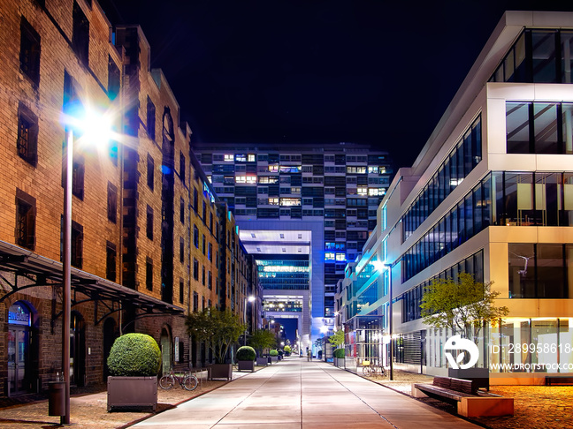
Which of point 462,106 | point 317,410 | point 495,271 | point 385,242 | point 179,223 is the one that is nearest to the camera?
point 317,410

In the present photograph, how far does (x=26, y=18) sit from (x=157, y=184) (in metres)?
20.9

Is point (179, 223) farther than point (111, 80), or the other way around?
point (179, 223)

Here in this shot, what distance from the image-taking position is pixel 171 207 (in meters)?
47.9

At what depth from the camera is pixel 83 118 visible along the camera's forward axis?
29.8 meters

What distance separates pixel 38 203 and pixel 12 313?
14.1 ft

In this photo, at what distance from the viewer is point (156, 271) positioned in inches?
1709

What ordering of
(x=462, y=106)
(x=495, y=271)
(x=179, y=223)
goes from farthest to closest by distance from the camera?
(x=179, y=223)
(x=462, y=106)
(x=495, y=271)

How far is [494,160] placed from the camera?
3434 centimetres

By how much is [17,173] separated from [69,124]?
21.8 feet

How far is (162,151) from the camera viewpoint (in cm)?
4647

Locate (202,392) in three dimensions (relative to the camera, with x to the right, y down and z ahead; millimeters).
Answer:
(-3766, 8029, 30234)

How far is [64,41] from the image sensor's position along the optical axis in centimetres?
2834

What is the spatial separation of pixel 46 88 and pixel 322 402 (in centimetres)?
1601

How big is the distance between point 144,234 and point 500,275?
2025cm

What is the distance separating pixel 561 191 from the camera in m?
34.2

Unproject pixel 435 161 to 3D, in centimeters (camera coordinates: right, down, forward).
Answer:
(1064, -382, 4791)

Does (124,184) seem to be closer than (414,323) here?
Yes

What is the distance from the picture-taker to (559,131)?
114 feet

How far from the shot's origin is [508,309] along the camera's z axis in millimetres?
32375

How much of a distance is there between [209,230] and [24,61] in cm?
4303

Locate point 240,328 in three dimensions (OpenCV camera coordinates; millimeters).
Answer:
(-3450, 8672, 50812)

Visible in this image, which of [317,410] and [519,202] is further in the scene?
[519,202]
